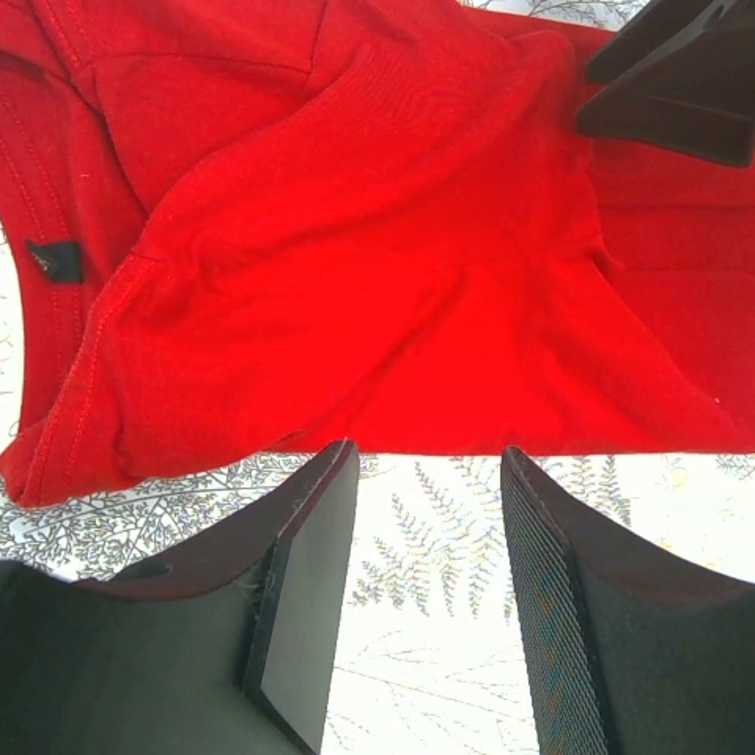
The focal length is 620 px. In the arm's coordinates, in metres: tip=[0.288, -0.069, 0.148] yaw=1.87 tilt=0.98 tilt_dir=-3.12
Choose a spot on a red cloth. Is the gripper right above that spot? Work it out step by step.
Red cloth: at (349, 227)
Where the gripper would land: (315, 438)
Error right in the picture ≈ 0.010 m
Error up in the picture ≈ 0.089 m
Picture right, in the arm's axes = (cos(yaw), sin(yaw)) = (cos(1.87), sin(1.87)) = (-0.295, 0.956)
Picture up, in the arm's axes = (-sin(yaw), cos(yaw)) = (-0.956, -0.295)
Move = error right × picture right + error up × picture up = 0.010 × (-0.295, 0.956) + 0.089 × (-0.956, -0.295) = (-0.088, -0.017) m
Target = tip + move = (0.288, -0.069) + (-0.088, -0.017) = (0.200, -0.086) m
Distance to move = √((-0.088)² + (-0.017)²) = 0.090 m
Lined up (within 0.02 m)? 0.090 ≥ 0.02, so no
